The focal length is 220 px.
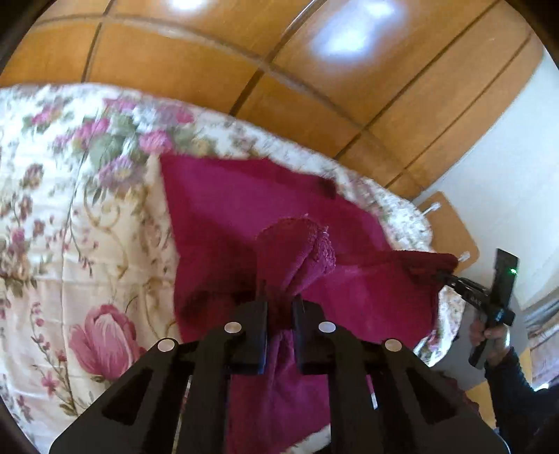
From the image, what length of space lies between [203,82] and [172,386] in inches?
19.88

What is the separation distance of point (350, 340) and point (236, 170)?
255 mm

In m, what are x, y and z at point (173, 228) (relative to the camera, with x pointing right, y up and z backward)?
(-0.101, 0.003, -0.187)

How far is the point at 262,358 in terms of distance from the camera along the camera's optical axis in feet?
0.219

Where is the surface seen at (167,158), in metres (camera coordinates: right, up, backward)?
(-0.137, 0.090, -0.227)

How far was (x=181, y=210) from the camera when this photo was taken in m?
0.198

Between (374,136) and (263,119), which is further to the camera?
(374,136)

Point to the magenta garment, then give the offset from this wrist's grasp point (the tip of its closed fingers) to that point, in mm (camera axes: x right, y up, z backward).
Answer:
[245, 210], offset (-38, 60, -107)

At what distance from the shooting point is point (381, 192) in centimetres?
77.1

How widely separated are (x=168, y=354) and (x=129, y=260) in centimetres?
11.9

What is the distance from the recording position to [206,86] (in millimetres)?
373

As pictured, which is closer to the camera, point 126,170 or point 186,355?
point 186,355

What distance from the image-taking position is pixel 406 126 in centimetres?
62.4

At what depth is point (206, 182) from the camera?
232 millimetres

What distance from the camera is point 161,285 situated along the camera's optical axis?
0.496 ft

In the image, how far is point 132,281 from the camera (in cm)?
13.6

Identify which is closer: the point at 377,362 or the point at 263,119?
the point at 377,362

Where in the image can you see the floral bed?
[87, 244]

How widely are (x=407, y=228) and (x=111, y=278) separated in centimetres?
91.9
